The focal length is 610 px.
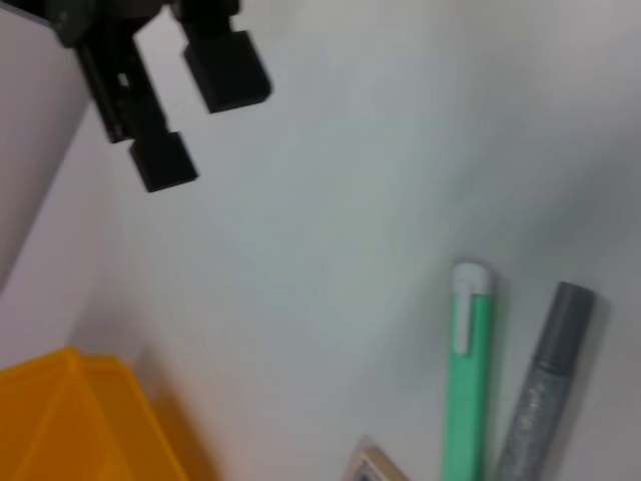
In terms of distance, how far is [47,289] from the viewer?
53.4 cm

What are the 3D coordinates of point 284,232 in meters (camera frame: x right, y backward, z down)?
(-0.016, -0.345, -0.006)

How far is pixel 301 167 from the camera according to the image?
0.342 metres

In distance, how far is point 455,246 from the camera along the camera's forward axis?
272 millimetres

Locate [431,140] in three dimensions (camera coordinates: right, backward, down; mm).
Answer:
(55, -287, -48)

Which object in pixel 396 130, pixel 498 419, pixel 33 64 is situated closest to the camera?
pixel 498 419

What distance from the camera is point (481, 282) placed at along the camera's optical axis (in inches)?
9.98

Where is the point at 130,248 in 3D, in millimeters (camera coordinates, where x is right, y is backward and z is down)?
(-135, -452, 4)

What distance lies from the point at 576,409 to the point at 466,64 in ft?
0.508

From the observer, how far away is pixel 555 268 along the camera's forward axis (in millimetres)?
241

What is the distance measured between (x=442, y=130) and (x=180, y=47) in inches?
9.28

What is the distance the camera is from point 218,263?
1.250 feet

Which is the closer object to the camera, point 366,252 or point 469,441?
point 469,441

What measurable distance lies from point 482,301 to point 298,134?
15.1 cm

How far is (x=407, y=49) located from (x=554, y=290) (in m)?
0.139

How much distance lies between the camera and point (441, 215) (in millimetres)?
278

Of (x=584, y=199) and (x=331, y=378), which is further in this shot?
(x=331, y=378)

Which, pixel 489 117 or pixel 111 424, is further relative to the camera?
pixel 111 424

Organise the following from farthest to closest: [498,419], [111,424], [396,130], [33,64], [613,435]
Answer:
[33,64] → [111,424] → [396,130] → [498,419] → [613,435]

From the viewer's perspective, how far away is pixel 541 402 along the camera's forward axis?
22.7 centimetres

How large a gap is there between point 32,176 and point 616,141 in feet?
1.687

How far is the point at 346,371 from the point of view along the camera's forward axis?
303 mm

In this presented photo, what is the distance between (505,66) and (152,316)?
0.915 ft
